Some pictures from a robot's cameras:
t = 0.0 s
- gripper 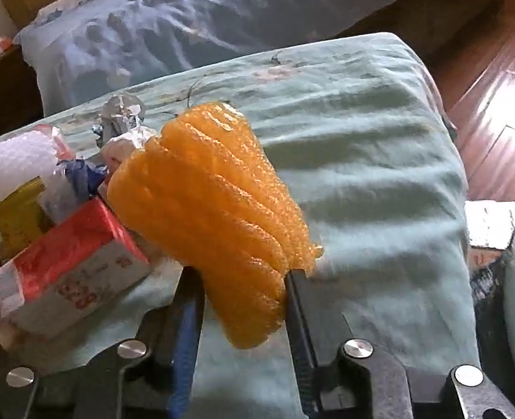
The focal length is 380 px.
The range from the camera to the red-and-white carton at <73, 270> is 18.3 cm.
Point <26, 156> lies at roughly 25.4 cm from the camera.
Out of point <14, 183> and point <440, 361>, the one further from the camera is point <14, 183>.
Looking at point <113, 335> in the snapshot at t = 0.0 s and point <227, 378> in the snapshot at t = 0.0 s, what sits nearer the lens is point <227, 378> in the snapshot at t = 0.0 s.
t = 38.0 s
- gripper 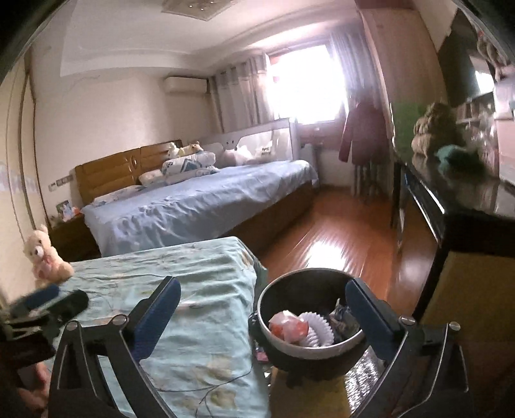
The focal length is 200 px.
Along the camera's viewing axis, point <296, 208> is 169.4 cm out.
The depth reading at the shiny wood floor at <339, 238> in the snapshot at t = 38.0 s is 140.2 cm.
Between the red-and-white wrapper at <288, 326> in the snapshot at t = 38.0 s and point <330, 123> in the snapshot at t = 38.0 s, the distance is 261.5 cm.
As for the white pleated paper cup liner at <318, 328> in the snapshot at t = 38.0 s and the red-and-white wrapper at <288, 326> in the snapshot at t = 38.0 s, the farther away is the white pleated paper cup liner.
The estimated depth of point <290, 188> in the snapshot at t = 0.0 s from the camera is 22.2 cm.
